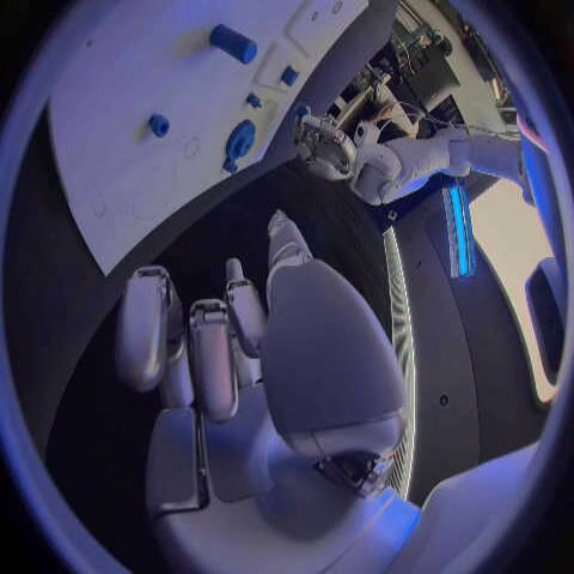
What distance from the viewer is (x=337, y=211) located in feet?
5.87

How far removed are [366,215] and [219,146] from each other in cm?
275.1

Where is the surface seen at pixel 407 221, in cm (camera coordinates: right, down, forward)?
(214.7, -90.2, 221.5)

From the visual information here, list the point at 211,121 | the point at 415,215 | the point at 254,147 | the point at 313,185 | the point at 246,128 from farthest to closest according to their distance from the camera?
1. the point at 415,215
2. the point at 313,185
3. the point at 254,147
4. the point at 246,128
5. the point at 211,121

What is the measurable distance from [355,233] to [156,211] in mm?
2073

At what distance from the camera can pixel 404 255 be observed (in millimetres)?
1919

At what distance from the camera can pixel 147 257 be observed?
0.22 m

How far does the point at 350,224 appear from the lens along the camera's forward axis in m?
1.88

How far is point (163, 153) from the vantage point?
0.12m

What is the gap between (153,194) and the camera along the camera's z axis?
0.14m

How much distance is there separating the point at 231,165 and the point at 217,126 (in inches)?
3.28

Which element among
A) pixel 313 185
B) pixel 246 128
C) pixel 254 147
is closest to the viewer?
pixel 246 128

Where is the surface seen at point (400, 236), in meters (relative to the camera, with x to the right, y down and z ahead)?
(1.938, -0.674, 2.207)

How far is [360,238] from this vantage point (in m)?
1.90

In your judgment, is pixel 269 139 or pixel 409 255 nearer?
pixel 269 139

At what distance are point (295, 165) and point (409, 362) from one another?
197.9 centimetres

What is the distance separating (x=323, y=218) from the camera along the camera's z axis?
1.54 m

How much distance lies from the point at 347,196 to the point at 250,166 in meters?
2.24

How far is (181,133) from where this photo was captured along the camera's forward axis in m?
0.12

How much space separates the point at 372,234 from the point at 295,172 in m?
1.46

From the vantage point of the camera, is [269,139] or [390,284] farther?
[390,284]

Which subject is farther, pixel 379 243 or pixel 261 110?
pixel 379 243

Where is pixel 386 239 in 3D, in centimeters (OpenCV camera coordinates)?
(183.6, -66.9, 245.8)
